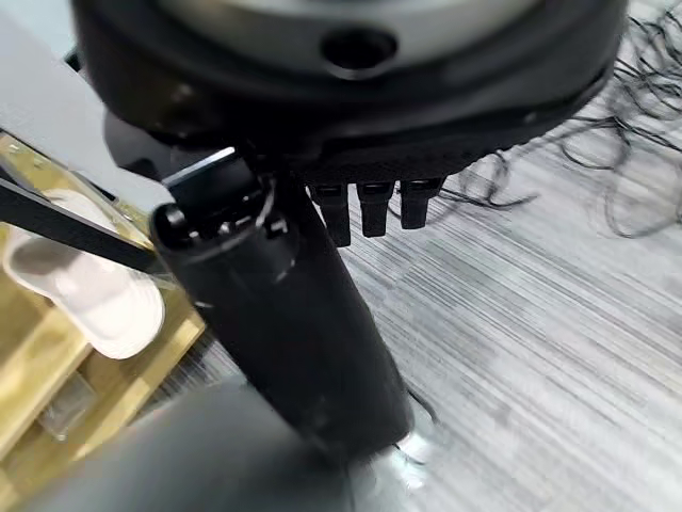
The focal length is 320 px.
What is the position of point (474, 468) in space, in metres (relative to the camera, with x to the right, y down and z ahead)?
(0.220, 0.334, 0.527)

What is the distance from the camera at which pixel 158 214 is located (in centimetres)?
6.0

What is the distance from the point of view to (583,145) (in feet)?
2.149

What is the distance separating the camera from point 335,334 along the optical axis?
75 mm

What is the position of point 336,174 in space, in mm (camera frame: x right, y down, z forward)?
(-1, -19, 69)

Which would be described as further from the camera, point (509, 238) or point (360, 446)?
point (509, 238)

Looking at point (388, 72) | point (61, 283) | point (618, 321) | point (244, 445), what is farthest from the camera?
point (618, 321)

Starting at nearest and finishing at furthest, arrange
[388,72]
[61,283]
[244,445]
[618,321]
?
[388,72] → [244,445] → [61,283] → [618,321]

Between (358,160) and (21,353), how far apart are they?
2.022 feet

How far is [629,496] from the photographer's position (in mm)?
470

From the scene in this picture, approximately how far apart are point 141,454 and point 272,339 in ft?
0.125

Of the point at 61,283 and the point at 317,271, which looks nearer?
the point at 317,271

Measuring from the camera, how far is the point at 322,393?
77 millimetres

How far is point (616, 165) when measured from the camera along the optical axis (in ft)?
2.057

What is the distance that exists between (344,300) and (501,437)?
23.37 inches

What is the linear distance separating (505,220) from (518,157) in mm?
147

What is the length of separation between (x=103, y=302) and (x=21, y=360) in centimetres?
17.5

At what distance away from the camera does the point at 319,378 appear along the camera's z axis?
0.075 metres

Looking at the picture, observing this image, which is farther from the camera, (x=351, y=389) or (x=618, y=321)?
(x=618, y=321)

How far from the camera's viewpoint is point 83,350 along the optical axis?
1.366 feet

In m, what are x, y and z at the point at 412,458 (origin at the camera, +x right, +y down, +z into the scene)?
(0.125, 0.330, 0.550)

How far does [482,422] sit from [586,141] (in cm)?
58.7

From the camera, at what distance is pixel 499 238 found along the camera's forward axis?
2.090 ft
